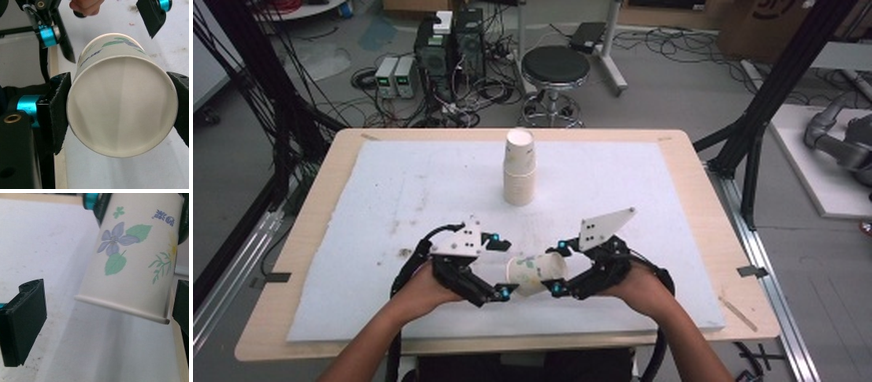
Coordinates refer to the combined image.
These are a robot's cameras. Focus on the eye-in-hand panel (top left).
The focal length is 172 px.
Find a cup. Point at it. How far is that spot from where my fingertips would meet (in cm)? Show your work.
Where the fingertips would meet: at (118, 104), depth: about 11.2 cm
Cup: at (123, 102), depth: about 8.3 cm
Forward = object depth - fingertip depth = 8.3 - 11.2 = -2.9 cm
Right of the fingertips: about 0.0 cm
Down from the fingertips: about -0.2 cm
Distance = sqrt(forward^2 + right^2 + down^2) = sqrt((-2.9)^2 + 0.0^2 + (-0.2)^2) = 2.9 cm
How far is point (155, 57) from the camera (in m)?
0.277
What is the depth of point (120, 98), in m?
0.083
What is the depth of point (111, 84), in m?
0.080
